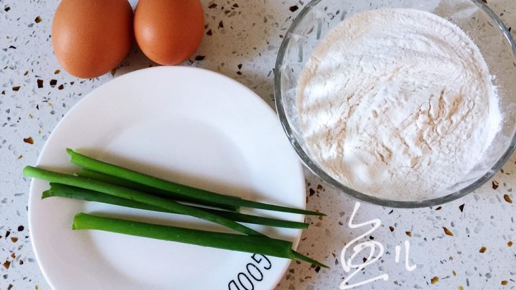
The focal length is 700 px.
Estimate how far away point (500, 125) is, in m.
0.43
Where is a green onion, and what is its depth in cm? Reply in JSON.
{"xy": [143, 206], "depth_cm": 44.0}
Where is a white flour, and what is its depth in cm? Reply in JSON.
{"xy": [398, 104], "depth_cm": 42.3}
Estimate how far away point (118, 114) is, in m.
0.46
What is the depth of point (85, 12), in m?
0.43
